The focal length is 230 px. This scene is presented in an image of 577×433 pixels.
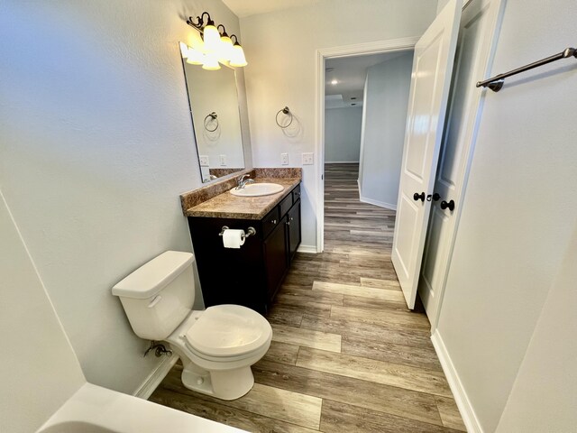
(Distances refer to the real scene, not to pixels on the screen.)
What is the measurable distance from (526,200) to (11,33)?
5.93 ft

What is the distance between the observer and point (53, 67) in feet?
2.77

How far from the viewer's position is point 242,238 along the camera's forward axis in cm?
147

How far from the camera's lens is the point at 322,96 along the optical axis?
86.2 inches

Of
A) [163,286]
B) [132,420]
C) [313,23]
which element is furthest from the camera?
[313,23]

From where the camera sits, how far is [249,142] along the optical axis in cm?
243

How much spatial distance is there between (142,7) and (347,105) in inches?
338

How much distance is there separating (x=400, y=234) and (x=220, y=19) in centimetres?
239

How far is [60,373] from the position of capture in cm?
76

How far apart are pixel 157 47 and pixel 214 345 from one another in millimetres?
1628

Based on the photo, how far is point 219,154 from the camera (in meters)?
1.92

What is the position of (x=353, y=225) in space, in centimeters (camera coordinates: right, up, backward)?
(100, -13, -354)

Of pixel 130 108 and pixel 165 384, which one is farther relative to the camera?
pixel 165 384

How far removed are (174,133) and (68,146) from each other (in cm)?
62

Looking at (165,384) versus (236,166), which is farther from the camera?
(236,166)

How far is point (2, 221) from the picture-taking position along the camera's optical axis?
63cm

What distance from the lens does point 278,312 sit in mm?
1863

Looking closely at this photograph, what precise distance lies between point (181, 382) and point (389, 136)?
13.8ft

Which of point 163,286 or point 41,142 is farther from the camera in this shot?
point 163,286

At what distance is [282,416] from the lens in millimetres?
1176

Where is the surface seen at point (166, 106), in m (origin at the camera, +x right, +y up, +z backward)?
(-0.73, 0.65, -1.37)

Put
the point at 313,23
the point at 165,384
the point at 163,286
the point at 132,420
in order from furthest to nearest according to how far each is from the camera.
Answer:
the point at 313,23
the point at 165,384
the point at 163,286
the point at 132,420

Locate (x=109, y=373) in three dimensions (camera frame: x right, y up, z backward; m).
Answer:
(-0.84, -0.74, -1.08)
